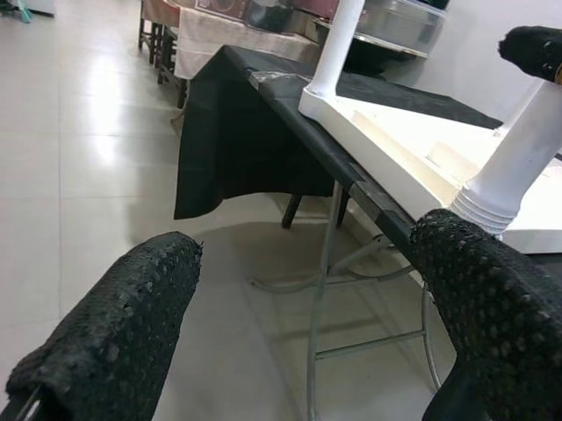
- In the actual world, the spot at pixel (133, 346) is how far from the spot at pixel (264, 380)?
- 94.1 cm
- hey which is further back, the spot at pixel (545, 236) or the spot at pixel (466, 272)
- the spot at pixel (545, 236)
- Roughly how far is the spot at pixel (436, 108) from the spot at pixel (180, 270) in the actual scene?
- 100.9 cm
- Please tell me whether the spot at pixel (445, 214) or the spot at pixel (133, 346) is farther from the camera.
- the spot at pixel (445, 214)
